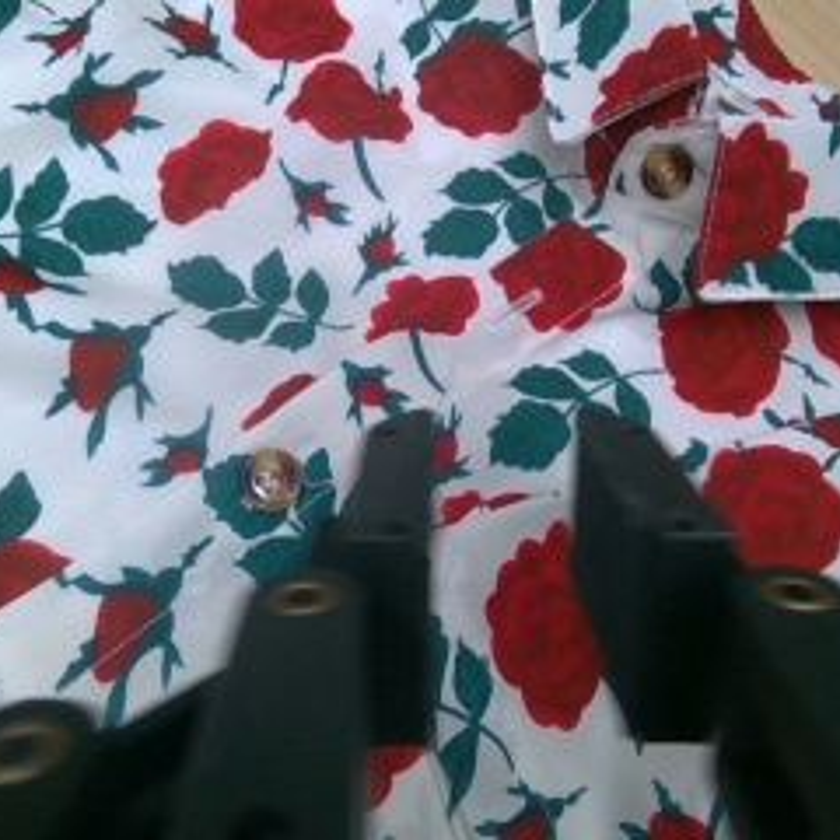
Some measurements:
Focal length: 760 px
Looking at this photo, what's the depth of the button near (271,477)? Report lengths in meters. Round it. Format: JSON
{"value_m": 0.16}

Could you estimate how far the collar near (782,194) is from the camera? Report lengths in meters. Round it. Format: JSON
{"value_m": 0.18}

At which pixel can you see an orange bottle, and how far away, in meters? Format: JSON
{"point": null, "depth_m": null}

